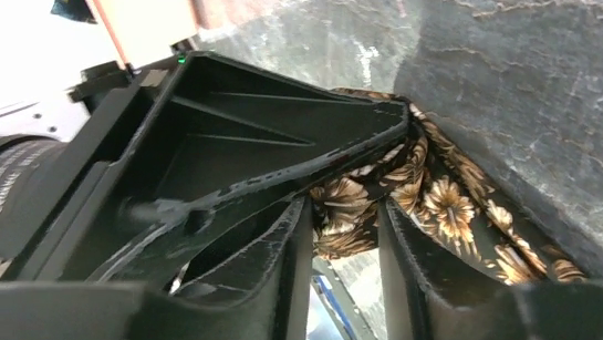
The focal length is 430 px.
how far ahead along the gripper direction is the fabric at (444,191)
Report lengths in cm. Approx. 0.6 centimeters
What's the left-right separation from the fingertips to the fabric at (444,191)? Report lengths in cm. Right 3.5 centimeters
